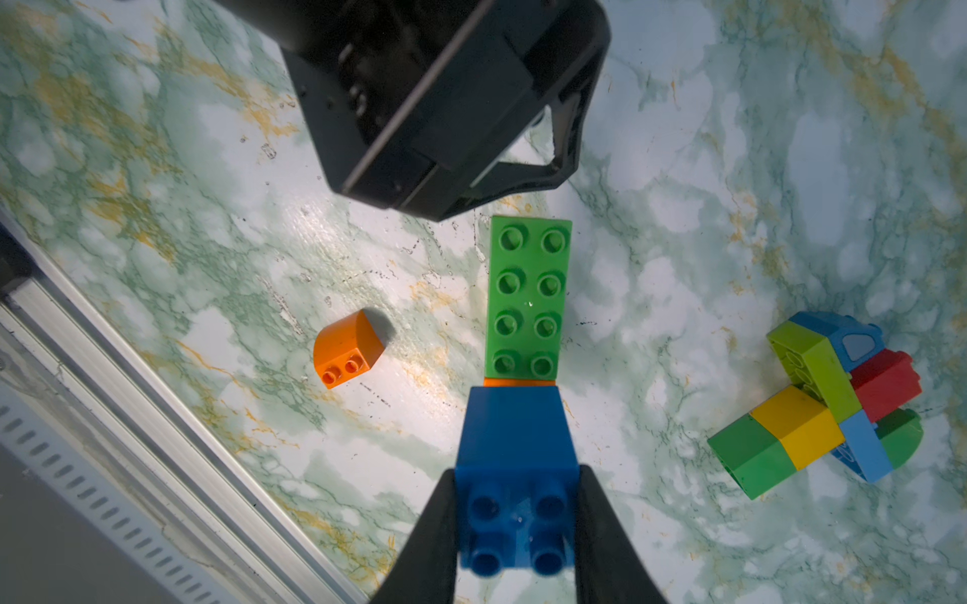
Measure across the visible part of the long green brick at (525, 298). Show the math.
Actual size ≈ 2.9 cm
Edge pixels: (488, 297), (564, 301)
Size in pixels = √((564 - 488)² + (301 - 297)²) = 76 px
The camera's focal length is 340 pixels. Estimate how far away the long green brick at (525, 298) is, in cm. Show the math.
Distance from the camera = focal length × actual size / size in pixels = 340 × 2.9 / 76 = 13.0 cm
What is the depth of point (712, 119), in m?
0.21
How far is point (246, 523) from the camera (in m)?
0.27
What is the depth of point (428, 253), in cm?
22.3
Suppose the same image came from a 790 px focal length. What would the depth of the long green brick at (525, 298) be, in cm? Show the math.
Distance from the camera = focal length × actual size / size in pixels = 790 × 2.9 / 76 = 30.1 cm
